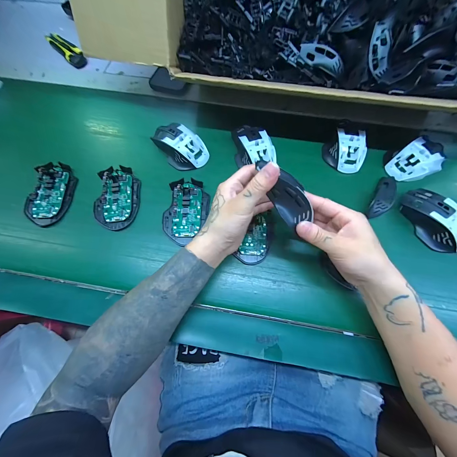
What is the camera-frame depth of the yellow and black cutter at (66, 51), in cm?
50.2
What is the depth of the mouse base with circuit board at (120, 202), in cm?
36.4
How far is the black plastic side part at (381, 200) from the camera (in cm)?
35.7
